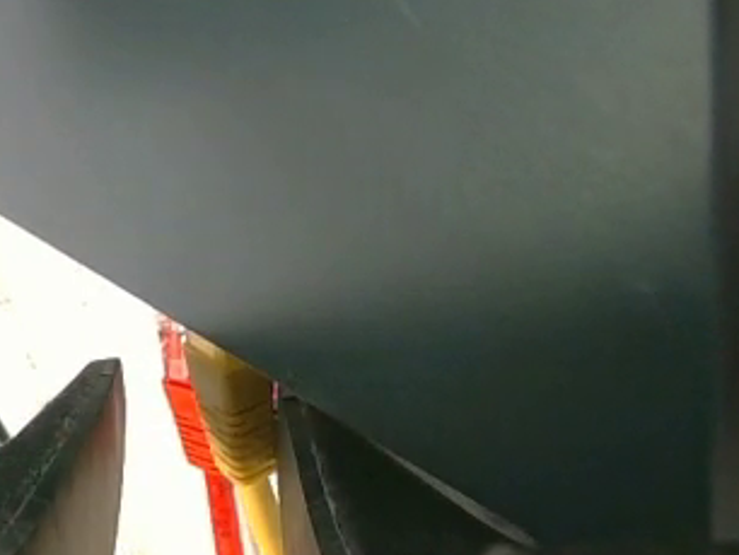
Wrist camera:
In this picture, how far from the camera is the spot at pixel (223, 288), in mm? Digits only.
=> 104
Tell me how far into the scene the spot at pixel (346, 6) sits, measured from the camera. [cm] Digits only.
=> 6.9
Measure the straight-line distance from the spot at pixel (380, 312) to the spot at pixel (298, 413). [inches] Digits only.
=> 1.5
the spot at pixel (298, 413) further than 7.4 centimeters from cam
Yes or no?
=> Yes.
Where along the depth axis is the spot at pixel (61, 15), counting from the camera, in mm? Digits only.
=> 117
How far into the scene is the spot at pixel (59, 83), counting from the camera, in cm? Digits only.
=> 12.4
